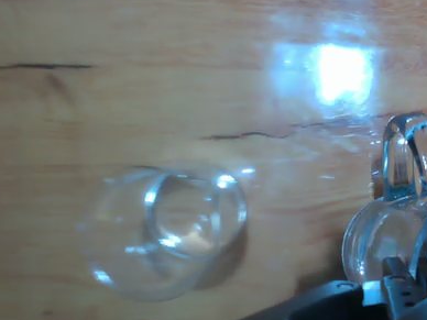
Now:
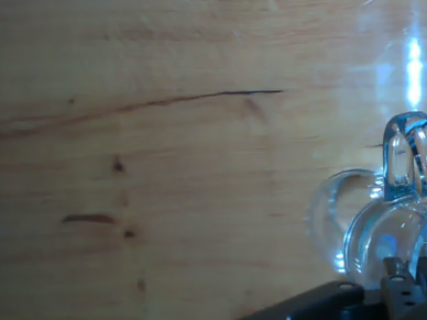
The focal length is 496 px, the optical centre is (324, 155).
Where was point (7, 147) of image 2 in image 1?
out of view
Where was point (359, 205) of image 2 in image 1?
[188, 208]
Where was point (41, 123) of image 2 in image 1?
out of view
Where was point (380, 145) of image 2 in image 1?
[212, 137]
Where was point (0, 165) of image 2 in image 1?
out of view
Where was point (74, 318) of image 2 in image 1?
out of view
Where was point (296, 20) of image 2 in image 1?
out of view
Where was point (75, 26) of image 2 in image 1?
out of view
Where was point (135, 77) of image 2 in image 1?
out of view
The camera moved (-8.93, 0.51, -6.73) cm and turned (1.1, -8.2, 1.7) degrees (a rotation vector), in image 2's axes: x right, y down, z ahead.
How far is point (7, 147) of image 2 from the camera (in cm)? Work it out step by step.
Match in image 1: out of view, so can't triangulate
Depth ≈ 55.7 cm
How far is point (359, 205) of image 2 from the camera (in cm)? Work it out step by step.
Match in image 1: (188, 208)
Lens distortion: small
Corrected for the turn = (188, 208) rotated by (-1.1, 8.2, -1.7) degrees = (263, 219)
Disparity in x = 263 - 359 = -96 px
Pixels from centre = 263 - 324 = -61 px
Depth = (focal length * move right - pixels from centre * move ahead) / disparity = (496 * (-8.93) - (-61) * (-6.73)) / (-96) = (-4429.28 - 410.53) / (-96) = -4839.81 / (-96) = 50.4 cm
